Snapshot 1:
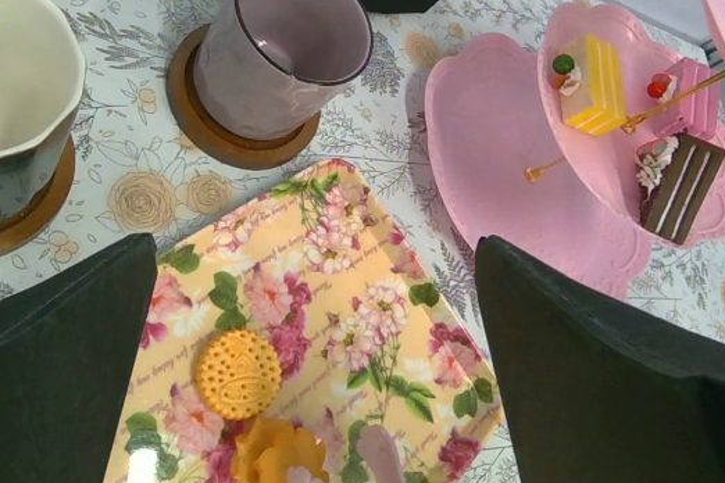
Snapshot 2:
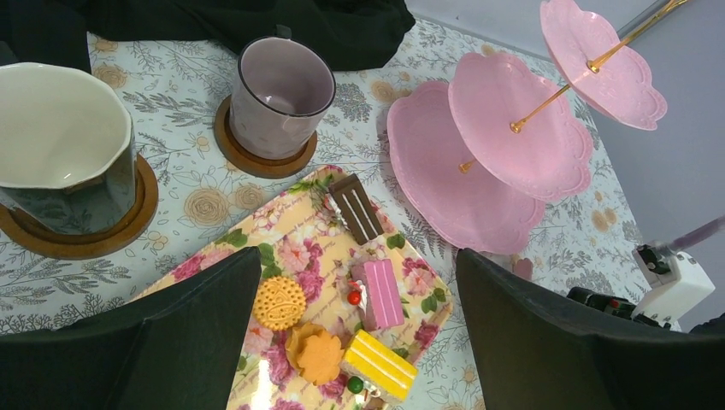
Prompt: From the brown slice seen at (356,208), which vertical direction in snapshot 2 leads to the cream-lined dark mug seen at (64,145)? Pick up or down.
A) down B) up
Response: B) up

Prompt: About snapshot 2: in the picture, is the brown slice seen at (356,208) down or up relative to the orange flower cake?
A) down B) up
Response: B) up

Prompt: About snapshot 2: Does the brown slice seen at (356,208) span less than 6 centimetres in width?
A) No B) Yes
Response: B) Yes

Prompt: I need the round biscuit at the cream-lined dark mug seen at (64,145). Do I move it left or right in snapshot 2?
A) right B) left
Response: B) left

